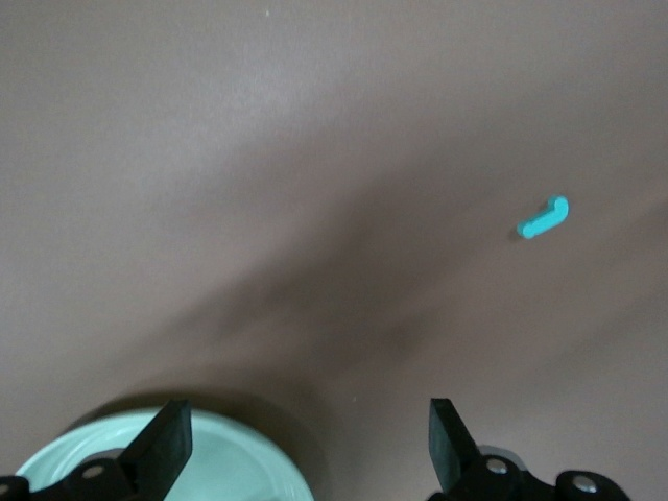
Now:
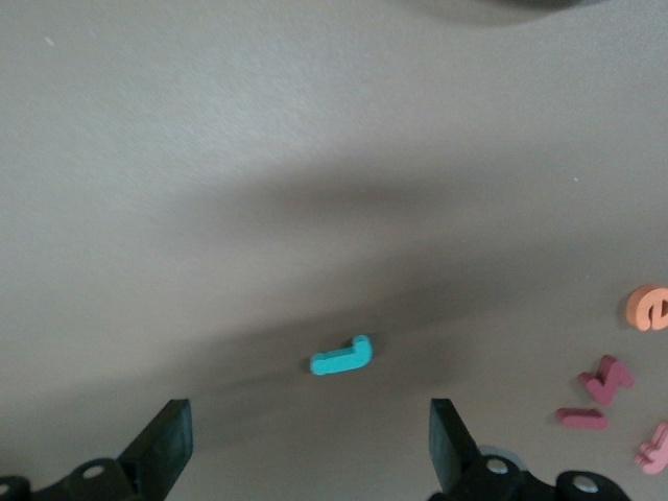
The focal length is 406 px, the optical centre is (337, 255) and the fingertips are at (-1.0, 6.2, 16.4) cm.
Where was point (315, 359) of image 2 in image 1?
[521, 226]
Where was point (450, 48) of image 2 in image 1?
out of view
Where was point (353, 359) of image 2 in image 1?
[554, 216]
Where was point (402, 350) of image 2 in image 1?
[590, 198]
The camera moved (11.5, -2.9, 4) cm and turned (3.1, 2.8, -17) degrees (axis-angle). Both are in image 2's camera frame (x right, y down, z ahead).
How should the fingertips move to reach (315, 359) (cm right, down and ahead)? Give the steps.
Match in image 1: (521, 226)
Lens distortion: small
With the camera's turn undone = (521, 226) rotated by (-3.1, -2.8, 17) degrees = (495, 299)
Parallax in x = 495 - 315 = 180 px
Pixels from centre = 495 - 337 = 158 px
Depth = (focal length * move right - pixels from centre * move ahead) / parallax = (406 * 11.5 - 158 * 4) / 180 = (4669 - 632) / 180 = 4037 / 180 = 22.4 cm
Right of the camera = (x - centre x) * depth / focal length = (315 - 337) * 22.4 / 406 = -1.2 cm
Down from the camera = (y - centre y) * depth / focal length = (359 - 255) * 22.4 / 406 = 5.7 cm
From the fingertips = (right, down, depth) - fingertips = (-1.2, 5.7, 22.4) - (-1.0, 6.2, 16.4) = (-0.2, -0.5, 6.0) cm
Would closing now pinch that exact spot? no
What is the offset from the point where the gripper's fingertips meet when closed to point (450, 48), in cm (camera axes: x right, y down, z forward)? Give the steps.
Match in image 1: out of view, so can't triangulate
Depth by eye ≈ 19.1 cm
Right of the camera = (x - centre x) * depth / focal length = (450 - 337) * 19.1 / 406 = 5.3 cm
Down from the camera = (y - centre y) * depth / focal length = (48 - 255) * 19.1 / 406 = -9.7 cm
From the fingertips = (right, down, depth) - fingertips = (5.3, -9.7, 19.1) - (-1.0, 6.2, 16.4) = (6.3, -15.9, 2.7) cm
Would closing now pinch that exact spot? no
